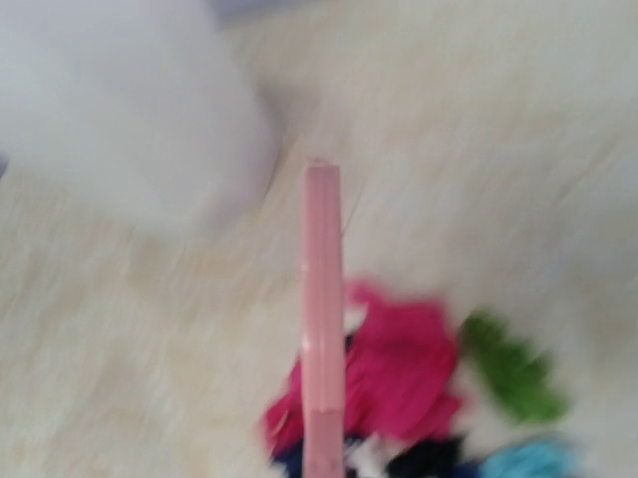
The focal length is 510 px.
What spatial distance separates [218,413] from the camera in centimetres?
36.8

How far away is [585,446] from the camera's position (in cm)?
25.5

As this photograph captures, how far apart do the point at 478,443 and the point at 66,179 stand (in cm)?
32.8

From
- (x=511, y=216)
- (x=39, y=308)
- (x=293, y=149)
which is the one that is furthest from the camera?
(x=39, y=308)

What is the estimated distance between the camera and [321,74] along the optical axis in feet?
1.616

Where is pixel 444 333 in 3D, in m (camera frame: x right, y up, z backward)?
(0.083, -0.060, -0.315)

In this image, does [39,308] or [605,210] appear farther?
[39,308]

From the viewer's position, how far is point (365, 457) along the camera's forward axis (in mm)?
308

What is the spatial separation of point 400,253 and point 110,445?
0.290 meters

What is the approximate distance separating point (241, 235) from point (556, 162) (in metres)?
0.261

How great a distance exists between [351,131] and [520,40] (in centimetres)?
16.8

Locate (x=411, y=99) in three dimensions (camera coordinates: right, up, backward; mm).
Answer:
(84, 121, -426)

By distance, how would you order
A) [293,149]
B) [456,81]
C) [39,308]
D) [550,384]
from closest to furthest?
[550,384], [456,81], [293,149], [39,308]

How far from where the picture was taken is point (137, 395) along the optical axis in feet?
1.344

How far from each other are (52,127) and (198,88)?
10.7cm

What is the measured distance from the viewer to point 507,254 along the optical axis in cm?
32.8

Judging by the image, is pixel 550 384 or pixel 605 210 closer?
pixel 550 384

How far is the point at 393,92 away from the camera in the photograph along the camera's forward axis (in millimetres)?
438

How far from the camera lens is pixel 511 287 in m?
0.317

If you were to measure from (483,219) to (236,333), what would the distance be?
0.206 metres

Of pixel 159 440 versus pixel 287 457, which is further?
pixel 159 440

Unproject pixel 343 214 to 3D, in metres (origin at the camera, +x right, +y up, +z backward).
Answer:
(0.023, 0.020, -0.403)

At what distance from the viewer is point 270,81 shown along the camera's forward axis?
1.716 feet
